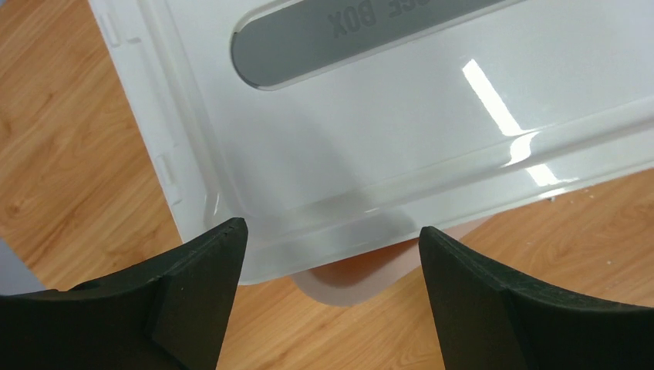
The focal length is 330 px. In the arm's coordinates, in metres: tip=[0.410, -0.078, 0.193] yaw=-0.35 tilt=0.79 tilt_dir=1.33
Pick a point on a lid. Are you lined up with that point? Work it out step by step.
Lid: pixel (352, 121)
Spot straight below the gripper: (333, 226)
Error right in the picture ≈ 0.008 m
Error up in the picture ≈ 0.049 m
Picture right, in the arm's axes = (cos(yaw), sin(yaw)) = (cos(-0.35), sin(-0.35)) = (0.939, -0.343)
Picture up, in the arm's axes = (-sin(yaw), cos(yaw)) = (0.343, 0.939)
Move = error right * picture right + error up * picture up = 0.008 * (0.939, -0.343) + 0.049 * (0.343, 0.939) = (0.024, 0.043) m
Target = tip + move = (0.410, -0.078) + (0.024, 0.043) = (0.434, -0.035) m
Distance to move = sqrt(0.024^2 + 0.043^2) = 0.049 m
Lined up (within 0.02 m)? 0.049 >= 0.02, so no
